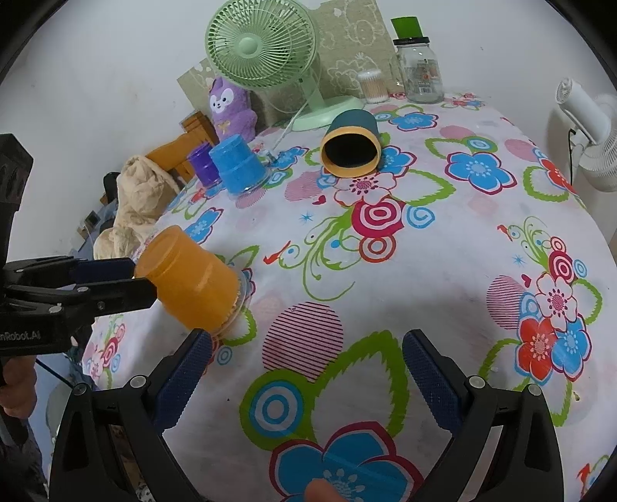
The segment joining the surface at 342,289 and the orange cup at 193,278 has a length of 10.7 cm.
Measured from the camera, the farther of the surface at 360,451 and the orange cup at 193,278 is the orange cup at 193,278.
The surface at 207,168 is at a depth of 39.5 cm.
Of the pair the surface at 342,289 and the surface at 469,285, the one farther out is the surface at 342,289.
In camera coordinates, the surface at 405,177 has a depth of 21.9 cm.
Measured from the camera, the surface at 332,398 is 12.3 cm away.
